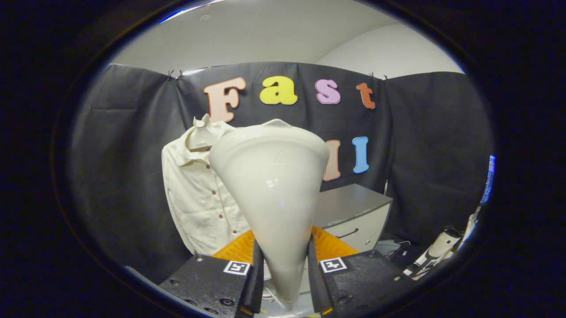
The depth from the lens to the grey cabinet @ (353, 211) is 45.6 centimeters.
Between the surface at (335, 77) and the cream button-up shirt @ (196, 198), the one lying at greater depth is the surface at (335, 77).
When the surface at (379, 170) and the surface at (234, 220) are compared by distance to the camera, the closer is the surface at (234, 220).
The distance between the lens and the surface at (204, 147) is 42.7 centimeters.
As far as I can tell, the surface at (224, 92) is 71.8 centimeters from the camera.
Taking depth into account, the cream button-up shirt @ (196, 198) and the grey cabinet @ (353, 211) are 57.0 centimeters apart.
